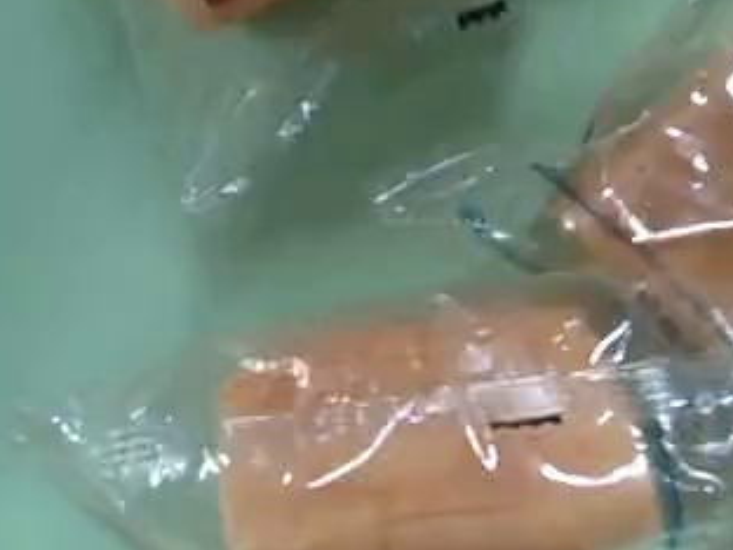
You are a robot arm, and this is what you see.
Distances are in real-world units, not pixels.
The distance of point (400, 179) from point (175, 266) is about 5.4 centimeters.
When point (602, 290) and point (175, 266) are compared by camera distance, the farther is point (175, 266).
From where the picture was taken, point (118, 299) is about 20.5 centimeters away.
